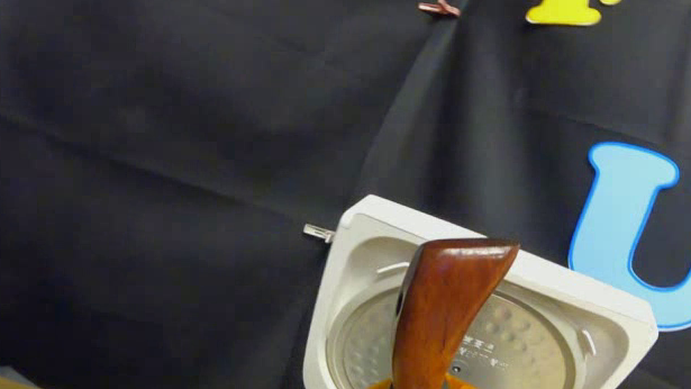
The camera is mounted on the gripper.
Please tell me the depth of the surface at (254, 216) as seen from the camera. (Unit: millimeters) Approximately 940 mm
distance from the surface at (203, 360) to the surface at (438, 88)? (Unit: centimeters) Approximately 110.9 cm
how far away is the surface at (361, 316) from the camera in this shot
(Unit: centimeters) Approximately 26.6 cm
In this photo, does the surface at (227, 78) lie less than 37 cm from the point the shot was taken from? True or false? False
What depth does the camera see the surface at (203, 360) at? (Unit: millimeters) Approximately 974 mm
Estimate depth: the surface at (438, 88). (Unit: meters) Approximately 0.712 m
